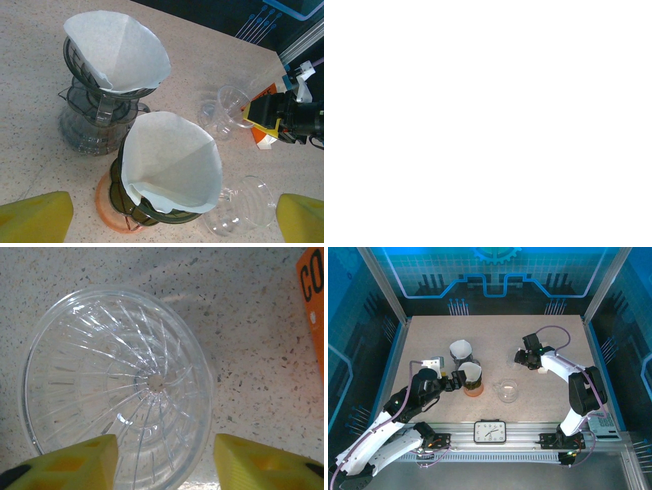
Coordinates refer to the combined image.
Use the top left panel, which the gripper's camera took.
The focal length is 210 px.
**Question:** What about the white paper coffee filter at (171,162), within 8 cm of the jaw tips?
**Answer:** no

